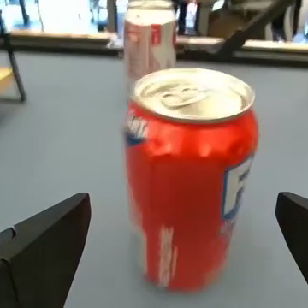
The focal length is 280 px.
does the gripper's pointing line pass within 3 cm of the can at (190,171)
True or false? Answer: true
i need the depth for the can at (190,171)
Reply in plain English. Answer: I'd estimate 11.5 cm.
